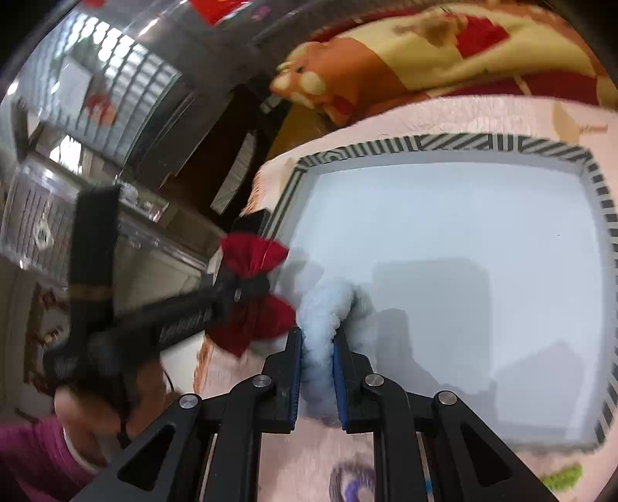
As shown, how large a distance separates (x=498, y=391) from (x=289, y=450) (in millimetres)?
177

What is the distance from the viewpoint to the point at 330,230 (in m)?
0.239

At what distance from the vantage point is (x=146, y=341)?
0.085m

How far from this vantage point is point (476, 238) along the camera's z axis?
15.0cm

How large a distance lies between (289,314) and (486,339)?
14.9 cm

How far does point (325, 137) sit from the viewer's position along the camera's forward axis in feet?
0.922

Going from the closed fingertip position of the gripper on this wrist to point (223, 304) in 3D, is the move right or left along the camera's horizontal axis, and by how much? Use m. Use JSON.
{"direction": "left", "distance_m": 0.048}

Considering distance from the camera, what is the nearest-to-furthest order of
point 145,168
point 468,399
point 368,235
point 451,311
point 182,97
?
point 468,399, point 451,311, point 368,235, point 182,97, point 145,168

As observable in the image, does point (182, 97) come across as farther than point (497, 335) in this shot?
Yes

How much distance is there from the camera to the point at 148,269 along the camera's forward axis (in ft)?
5.588

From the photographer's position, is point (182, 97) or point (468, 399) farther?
point (182, 97)

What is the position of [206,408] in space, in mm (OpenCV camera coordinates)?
(-35, 45, 64)

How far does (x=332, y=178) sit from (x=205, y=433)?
273 millimetres

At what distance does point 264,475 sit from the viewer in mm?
168

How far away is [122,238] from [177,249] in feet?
1.689

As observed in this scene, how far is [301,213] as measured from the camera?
0.274m

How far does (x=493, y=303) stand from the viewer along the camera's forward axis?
0.128 m

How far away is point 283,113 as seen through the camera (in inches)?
23.69

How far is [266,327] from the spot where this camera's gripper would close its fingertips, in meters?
0.065

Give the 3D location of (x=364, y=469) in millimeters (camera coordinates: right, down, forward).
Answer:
(40, 146, 129)

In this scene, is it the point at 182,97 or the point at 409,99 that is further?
the point at 182,97

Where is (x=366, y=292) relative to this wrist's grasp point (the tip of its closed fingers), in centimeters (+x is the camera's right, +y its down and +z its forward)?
(4.4, -2.0, 6.0)

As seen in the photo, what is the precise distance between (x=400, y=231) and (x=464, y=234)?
56 millimetres

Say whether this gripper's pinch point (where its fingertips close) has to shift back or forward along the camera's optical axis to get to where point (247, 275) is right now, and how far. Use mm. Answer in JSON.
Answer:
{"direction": "forward", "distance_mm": 57}

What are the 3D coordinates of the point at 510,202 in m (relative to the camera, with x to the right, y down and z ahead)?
(0.164, -0.058, 0.138)

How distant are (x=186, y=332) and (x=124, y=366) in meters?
0.037

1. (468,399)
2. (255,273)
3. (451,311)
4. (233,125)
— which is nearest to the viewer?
(468,399)
